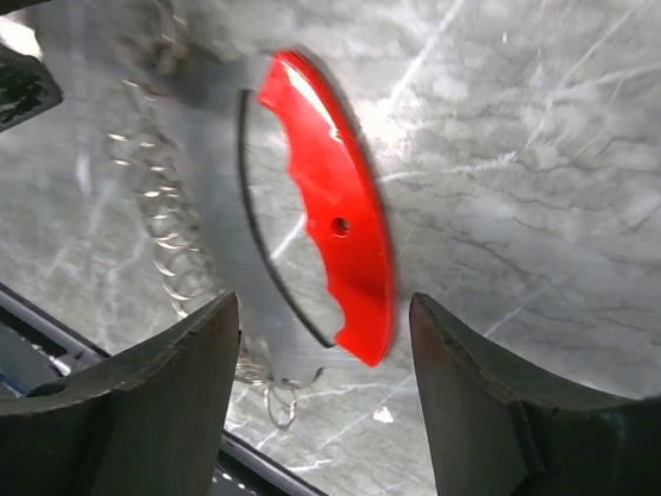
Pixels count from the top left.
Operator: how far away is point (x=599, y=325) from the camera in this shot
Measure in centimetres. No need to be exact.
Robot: 14 centimetres
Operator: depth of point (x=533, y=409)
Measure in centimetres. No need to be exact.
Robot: 6 centimetres
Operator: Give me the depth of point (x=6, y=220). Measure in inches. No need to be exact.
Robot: 11 inches
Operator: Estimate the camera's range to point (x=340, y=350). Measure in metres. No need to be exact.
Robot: 0.19 metres
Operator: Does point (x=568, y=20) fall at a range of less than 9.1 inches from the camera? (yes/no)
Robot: yes
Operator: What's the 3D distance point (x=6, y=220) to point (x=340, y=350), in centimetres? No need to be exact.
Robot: 22 centimetres
